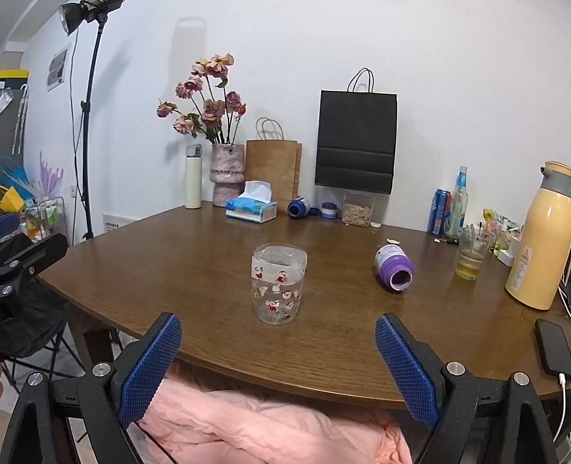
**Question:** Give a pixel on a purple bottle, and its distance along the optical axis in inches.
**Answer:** x=392, y=268, 16.5 inches

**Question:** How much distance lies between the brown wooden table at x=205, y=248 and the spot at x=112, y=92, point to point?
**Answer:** Just about 48.0 inches.

